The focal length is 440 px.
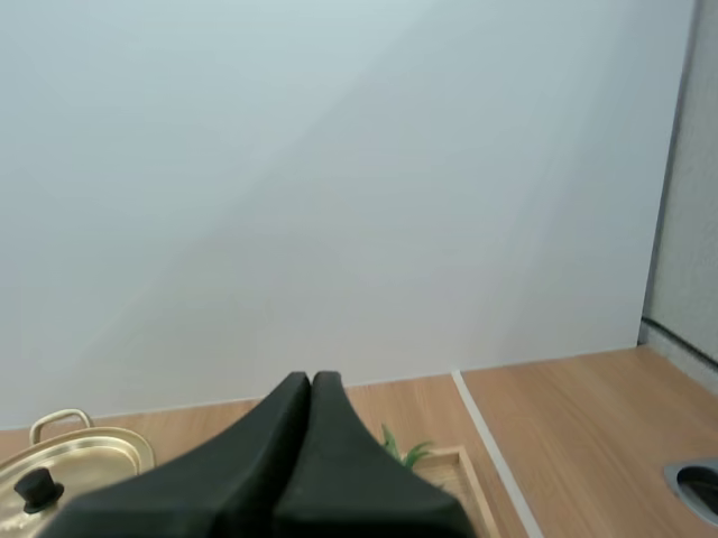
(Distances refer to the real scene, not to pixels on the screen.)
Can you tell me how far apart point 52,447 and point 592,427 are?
0.545 meters

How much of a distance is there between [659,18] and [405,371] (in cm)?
48.0

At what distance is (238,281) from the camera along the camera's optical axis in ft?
1.659

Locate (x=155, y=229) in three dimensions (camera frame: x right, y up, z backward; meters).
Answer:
(-0.225, 0.048, -0.472)

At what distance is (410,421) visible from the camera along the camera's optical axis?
0.501 m

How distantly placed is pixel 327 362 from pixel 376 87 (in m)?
0.330

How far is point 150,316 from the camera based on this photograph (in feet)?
1.683

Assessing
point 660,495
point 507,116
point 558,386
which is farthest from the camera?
point 558,386

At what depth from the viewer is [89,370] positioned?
20.99 inches

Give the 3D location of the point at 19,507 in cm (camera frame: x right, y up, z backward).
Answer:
(-27.4, -18.8, -34.6)

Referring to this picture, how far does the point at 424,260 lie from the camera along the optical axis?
0.517 meters

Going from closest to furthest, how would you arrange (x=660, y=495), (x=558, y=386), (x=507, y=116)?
(x=660, y=495) < (x=507, y=116) < (x=558, y=386)

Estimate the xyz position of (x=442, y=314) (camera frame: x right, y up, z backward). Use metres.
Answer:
(0.101, -0.051, -0.546)

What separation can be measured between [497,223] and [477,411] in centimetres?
22.1

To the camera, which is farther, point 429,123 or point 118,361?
point 118,361

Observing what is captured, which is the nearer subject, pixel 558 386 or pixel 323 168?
pixel 323 168

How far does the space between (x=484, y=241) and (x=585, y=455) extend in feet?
0.815

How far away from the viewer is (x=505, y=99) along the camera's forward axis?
455mm

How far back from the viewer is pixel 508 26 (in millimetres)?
428

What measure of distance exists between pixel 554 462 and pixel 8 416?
0.652 m

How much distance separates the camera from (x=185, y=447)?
1.634 feet

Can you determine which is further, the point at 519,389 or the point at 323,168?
the point at 519,389

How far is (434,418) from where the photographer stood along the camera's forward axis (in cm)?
50.3
